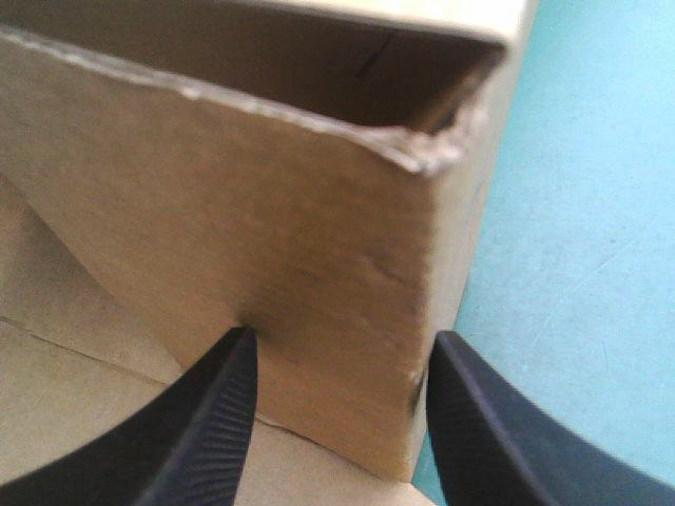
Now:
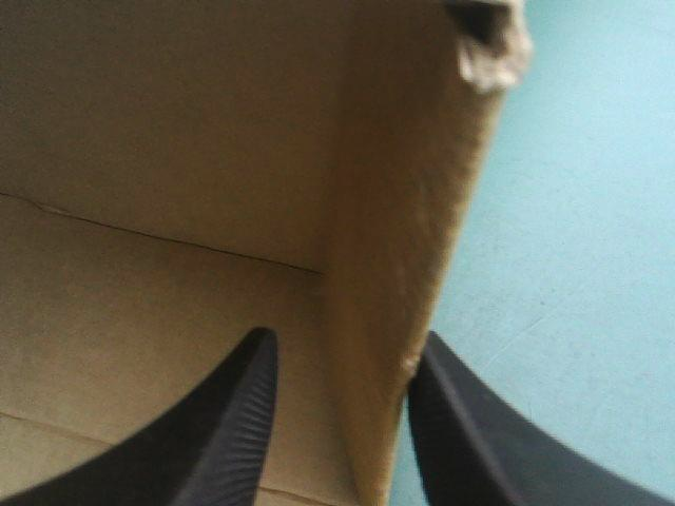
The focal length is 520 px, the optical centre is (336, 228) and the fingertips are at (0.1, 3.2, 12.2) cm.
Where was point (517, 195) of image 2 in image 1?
[578, 133]
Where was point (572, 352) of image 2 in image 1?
[647, 289]
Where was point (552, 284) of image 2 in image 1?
[621, 221]
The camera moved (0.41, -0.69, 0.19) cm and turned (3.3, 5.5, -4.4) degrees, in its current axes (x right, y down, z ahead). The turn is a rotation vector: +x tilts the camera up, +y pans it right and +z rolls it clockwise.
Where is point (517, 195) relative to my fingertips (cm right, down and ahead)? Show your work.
Match in image 1: (578, 133)
Lens distortion: small
Corrected for the turn = (578, 133) rotated by (-3.3, -5.5, 4.4) degrees = (523, 183)
Parallax in y = 183 - 195 = -12 px
Pixels from centre = 183 - 228 = -45 px
Depth = (focal length * move down - pixels from centre * move ahead) / parallax = (520 * (-0.69) - (-45) * 0.19) / (-12) = (-358.8 - (-8.55)) / (-12) = -350.25 / (-12) = 29.2 cm
Right of the camera = (x - centre x) * depth / focal length = (517 - 336) * 29.2 / 520 = 10.2 cm
Down from the camera = (y - centre y) * depth / focal length = (195 - 228) * 29.2 / 520 = -1.9 cm
From the fingertips = (right, down, depth) - fingertips = (10.2, -1.9, 29.2) - (0.1, 3.2, 12.2) = (10.1, -5.1, 17.0) cm
Between the fingers? no
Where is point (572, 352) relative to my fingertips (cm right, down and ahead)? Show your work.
Match in image 1: (647, 289)
Lens distortion: small
Corrected for the turn = (647, 289) rotated by (-3.3, -5.5, 4.4) degrees = (579, 337)
Parallax in y = 337 - 352 = -15 px
Pixels from centre = 337 - 228 = 109 px
Depth = (focal length * move down - pixels from centre * move ahead) / parallax = (520 * (-0.69) - 109 * 0.19) / (-15) = (-358.8 - 20.71) / (-15) = -379.51 / (-15) = 25.3 cm
Right of the camera = (x - centre x) * depth / focal length = (572 - 336) * 25.3 / 520 = 11.5 cm
Down from the camera = (y - centre y) * depth / focal length = (352 - 228) * 25.3 / 520 = 6.0 cm
From the fingertips = (right, down, depth) - fingertips = (11.5, 6.0, 25.3) - (0.1, 3.2, 12.2) = (11.4, 2.8, 13.1) cm
Between the fingers? no
